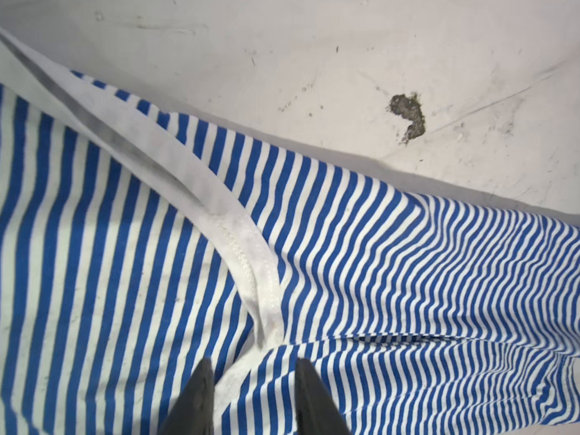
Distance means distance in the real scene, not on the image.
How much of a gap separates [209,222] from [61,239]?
2.68 inches

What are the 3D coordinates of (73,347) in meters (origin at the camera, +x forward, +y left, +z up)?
(0.128, 0.110, -0.062)

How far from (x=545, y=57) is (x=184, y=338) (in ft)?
0.954

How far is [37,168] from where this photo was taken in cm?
10.8

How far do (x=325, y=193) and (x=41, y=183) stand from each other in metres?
0.137

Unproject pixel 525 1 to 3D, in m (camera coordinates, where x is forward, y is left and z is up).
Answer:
(0.192, -0.146, 0.127)

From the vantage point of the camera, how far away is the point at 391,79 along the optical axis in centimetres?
16.7

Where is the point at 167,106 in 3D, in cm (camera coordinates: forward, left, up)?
(12.3, 5.7, 4.8)

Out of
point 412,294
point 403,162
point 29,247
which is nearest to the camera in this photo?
point 29,247

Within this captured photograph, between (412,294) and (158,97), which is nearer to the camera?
(158,97)

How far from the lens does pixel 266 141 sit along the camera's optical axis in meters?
0.145

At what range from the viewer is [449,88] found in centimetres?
18.4

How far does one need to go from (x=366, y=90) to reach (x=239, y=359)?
0.536 ft

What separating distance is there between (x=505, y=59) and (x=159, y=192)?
0.228 meters

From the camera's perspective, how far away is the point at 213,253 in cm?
14.6

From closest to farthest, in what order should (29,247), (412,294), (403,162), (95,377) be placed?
(29,247) → (95,377) → (403,162) → (412,294)

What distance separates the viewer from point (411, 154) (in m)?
0.184

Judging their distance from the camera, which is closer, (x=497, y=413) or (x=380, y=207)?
(x=380, y=207)

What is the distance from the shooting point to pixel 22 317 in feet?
0.381

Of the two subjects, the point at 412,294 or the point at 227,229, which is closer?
the point at 227,229

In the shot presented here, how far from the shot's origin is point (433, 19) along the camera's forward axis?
169 mm

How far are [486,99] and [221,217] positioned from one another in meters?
0.188

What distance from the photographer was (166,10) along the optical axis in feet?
0.376
